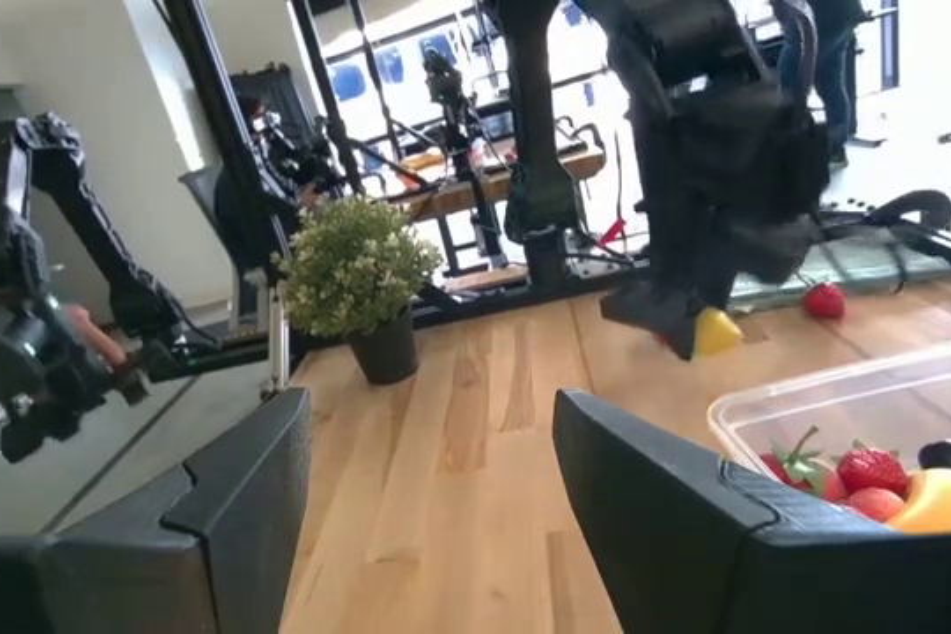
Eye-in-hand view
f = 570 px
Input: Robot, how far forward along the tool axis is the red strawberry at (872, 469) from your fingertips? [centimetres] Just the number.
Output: 17.2
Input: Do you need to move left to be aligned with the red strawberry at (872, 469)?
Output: No.
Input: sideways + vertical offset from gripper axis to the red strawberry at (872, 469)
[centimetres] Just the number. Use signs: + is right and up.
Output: (25.8, -13.7)
